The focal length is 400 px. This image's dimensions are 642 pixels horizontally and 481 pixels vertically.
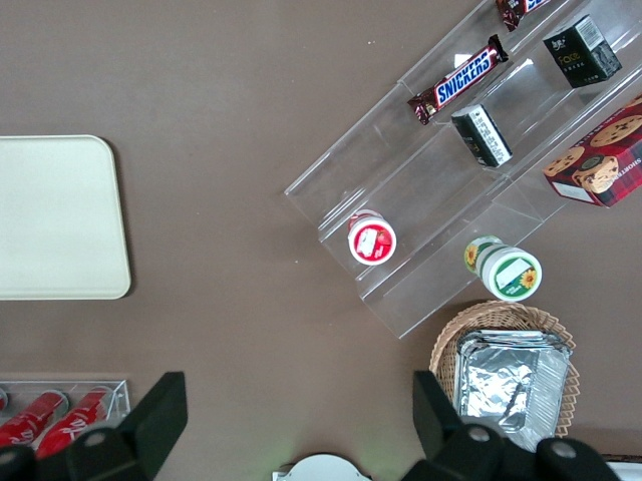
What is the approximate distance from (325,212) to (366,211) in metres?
0.152

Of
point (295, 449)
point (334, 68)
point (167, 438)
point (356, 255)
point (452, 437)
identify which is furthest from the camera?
point (295, 449)

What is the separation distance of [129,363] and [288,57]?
56.3 centimetres

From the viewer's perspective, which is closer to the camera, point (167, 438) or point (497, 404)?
point (167, 438)

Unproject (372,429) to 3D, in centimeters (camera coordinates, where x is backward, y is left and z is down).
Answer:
(-71.1, -8.1, 34.2)

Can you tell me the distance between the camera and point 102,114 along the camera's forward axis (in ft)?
1.910

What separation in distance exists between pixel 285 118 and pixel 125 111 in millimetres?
231

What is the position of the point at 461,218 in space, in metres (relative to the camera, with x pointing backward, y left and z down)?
(-0.610, -0.206, -0.029)

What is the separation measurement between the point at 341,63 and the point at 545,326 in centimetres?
49.8

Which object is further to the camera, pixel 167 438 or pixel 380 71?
pixel 380 71

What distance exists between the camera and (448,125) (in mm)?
568

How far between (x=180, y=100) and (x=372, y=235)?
36.2 centimetres

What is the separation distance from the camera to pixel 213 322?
66.4cm

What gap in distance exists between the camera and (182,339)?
0.674m

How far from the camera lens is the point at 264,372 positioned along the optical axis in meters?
0.686

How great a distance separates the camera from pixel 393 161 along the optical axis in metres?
0.591

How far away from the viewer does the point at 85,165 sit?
1.961ft

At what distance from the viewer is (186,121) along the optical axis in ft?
1.911

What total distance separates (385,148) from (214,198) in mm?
271

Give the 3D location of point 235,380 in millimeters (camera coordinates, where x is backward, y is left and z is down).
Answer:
(-691, 159, 248)

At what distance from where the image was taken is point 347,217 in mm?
598

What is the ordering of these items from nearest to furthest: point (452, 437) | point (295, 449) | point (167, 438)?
point (452, 437) → point (167, 438) → point (295, 449)

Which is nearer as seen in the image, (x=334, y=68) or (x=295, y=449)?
(x=334, y=68)
